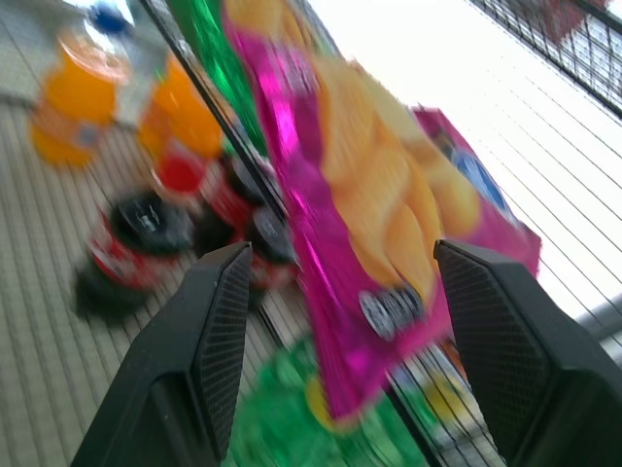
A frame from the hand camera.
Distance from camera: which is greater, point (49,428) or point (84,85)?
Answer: My answer is point (84,85).
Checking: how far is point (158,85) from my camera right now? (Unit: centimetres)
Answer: Around 43.2 centimetres.
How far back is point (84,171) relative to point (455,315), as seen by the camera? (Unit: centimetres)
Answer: by 31.1 centimetres
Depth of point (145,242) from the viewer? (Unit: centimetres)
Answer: That's 26.2 centimetres.
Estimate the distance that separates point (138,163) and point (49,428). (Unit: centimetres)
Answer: They're about 30.7 centimetres apart.
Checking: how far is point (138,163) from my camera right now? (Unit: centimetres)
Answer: Roughly 46.1 centimetres from the viewpoint.
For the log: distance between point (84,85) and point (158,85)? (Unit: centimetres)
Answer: Around 10.7 centimetres, point to point.
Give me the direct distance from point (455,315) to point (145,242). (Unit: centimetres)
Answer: Looks like 22.4 centimetres.
